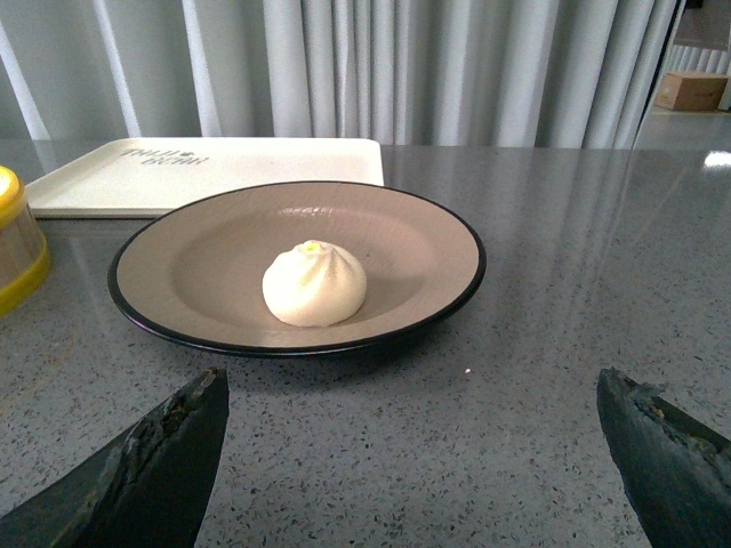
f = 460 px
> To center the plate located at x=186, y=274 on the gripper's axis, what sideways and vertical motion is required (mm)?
123 millimetres to the left, 72 millimetres down.
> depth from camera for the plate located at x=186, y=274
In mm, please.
Approx. 289 millimetres.
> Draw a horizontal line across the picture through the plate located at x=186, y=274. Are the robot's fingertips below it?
Yes.
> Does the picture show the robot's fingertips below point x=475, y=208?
Yes.
